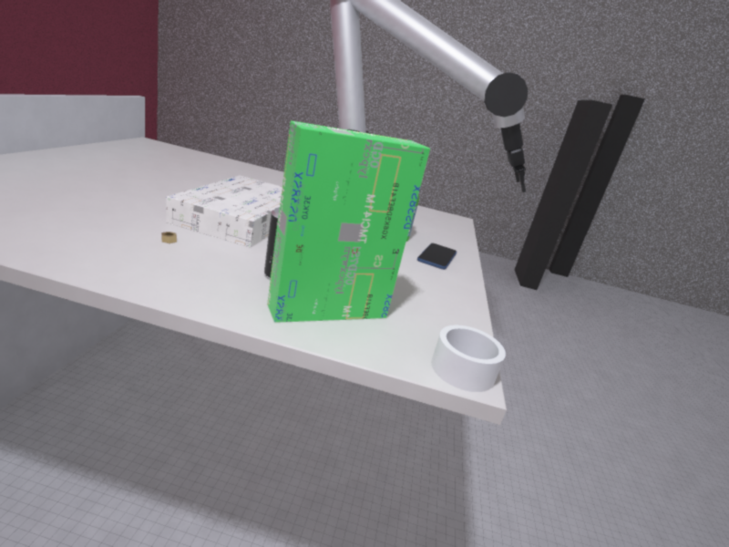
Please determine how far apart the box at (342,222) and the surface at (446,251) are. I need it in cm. 52.9 centimetres
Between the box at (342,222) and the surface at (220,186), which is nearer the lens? the box at (342,222)
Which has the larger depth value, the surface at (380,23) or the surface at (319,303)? the surface at (380,23)
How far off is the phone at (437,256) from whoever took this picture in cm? 103.7 centimetres
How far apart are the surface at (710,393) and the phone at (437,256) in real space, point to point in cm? 211.8 centimetres
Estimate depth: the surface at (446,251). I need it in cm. 108.8 centimetres
